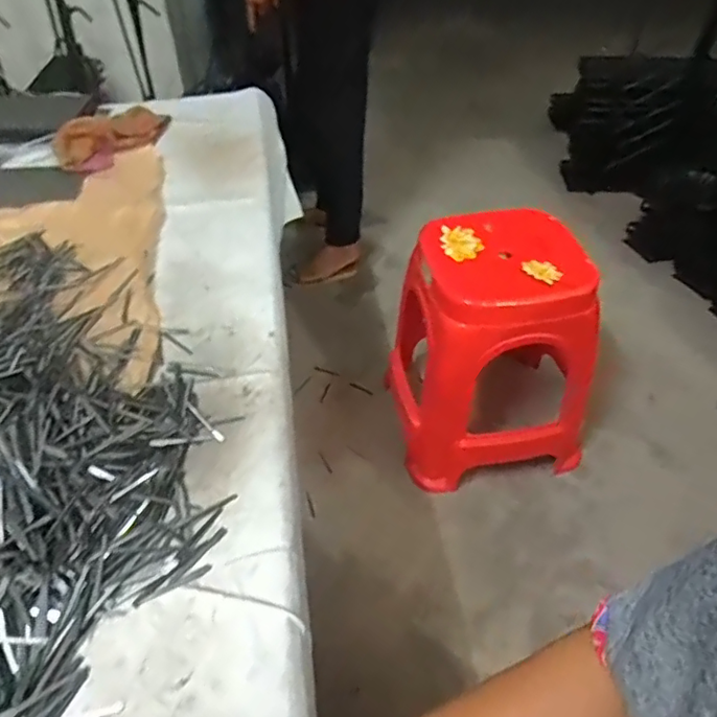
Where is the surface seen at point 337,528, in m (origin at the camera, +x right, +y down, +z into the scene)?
(-0.043, 0.342, 1.210)

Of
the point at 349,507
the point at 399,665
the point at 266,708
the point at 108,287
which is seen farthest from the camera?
the point at 349,507

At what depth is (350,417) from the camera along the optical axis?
1480 mm

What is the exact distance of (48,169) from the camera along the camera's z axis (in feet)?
3.749

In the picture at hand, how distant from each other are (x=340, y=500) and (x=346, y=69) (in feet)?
4.567

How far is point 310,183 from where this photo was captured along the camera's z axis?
1975 mm

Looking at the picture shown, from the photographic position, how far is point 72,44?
1.575 metres

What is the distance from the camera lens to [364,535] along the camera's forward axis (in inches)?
47.40

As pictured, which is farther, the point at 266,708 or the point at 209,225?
the point at 209,225

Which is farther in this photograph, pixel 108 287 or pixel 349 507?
pixel 349 507

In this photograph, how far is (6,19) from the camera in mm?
1502

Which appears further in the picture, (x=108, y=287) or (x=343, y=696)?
(x=343, y=696)

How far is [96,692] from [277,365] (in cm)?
37.9

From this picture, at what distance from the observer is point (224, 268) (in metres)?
0.898

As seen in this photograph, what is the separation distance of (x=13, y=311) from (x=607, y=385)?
1286mm

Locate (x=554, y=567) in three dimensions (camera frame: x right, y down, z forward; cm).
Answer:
(39.5, 42.0, 120.9)

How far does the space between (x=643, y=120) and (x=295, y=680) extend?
2156 mm

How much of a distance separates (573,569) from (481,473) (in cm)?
25.7

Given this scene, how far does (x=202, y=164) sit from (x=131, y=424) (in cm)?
66.0

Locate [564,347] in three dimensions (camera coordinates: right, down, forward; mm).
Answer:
(381, -20, 1108)

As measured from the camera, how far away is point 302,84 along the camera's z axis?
2.083 m

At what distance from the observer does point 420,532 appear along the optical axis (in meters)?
1.218

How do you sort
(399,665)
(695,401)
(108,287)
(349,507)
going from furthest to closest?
(695,401) → (349,507) → (399,665) → (108,287)
